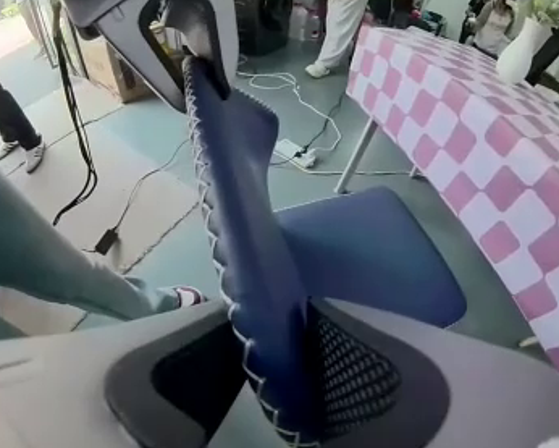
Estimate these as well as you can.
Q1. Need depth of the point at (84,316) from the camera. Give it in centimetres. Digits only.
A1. 76.7

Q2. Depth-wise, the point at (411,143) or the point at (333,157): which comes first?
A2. point at (411,143)

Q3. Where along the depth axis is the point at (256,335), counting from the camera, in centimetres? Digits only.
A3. 8.6

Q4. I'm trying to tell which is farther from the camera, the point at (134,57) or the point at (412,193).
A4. point at (412,193)

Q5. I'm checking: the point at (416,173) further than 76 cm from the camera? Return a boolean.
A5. true

